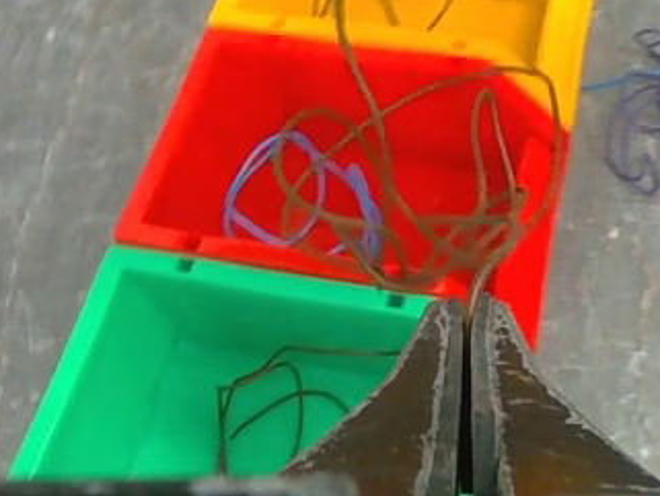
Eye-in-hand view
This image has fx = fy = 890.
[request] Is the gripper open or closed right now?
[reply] It's closed or very nearly so, with only a thin gap between its jaws.
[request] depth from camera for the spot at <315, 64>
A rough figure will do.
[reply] 429 mm.
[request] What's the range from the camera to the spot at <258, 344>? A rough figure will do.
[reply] 416 mm.
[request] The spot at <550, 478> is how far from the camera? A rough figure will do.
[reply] 76 mm.
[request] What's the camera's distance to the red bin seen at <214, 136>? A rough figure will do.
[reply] 440 mm.
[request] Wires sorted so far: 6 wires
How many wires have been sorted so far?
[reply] So far, 6 wires have been sorted.
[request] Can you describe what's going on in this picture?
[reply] A gripper is reaching over a row of yellow, red and green bins on a grey surface. Brown wire or string is tangled in the red bin beside a blue-purple loop, and there are more dark strands in the green bin. Another purplish tangle lies outside the bins on the right.
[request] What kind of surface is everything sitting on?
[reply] It's a grey surface with a slightly mottled, worn look.
